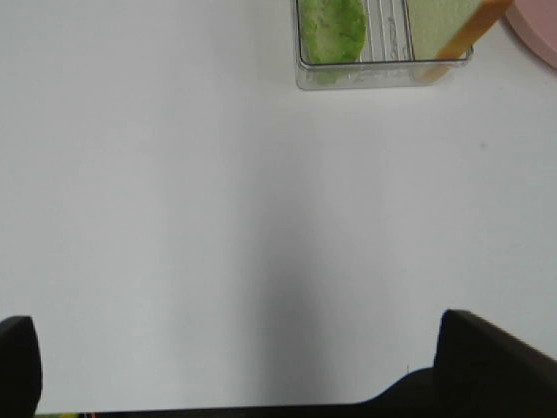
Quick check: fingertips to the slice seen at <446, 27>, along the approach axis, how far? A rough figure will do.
roughly 29 centimetres
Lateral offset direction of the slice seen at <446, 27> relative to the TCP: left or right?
right
